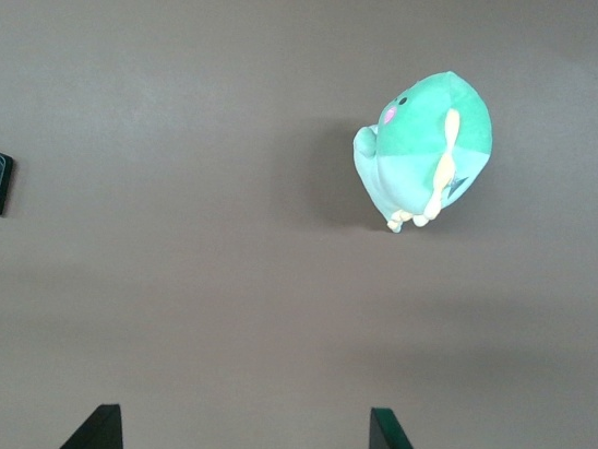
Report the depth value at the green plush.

About 369 mm

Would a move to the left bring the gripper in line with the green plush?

Nope

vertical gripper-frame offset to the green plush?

Up 135 mm

